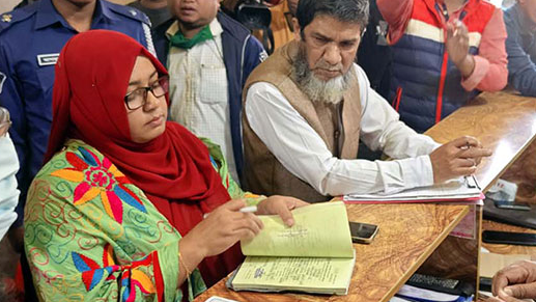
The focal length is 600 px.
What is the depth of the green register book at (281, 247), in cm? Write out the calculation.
Edges: (241, 248), (354, 248)
Real span ≈ 27.2 cm
Span in the image = 354 - 241 = 113 px
Depth = focal length * real span / span in the image = 600 * 27.2 / 113 = 144.4 cm
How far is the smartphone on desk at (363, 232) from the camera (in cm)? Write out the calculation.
Edges: (349, 229), (378, 229)
Real span ≈ 7.7 cm
Span in the image = 378 - 349 = 29 px
Depth = focal length * real span / span in the image = 600 * 7.7 / 29 = 159.3 cm
